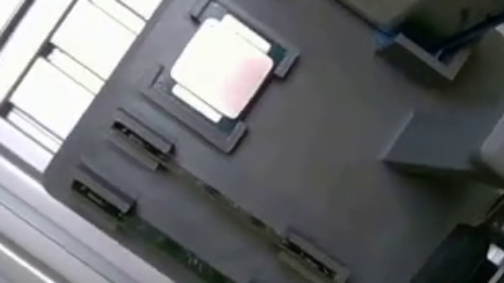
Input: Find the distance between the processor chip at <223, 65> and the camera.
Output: Approximately 12.8 in.
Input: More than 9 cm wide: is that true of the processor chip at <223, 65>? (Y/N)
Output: N
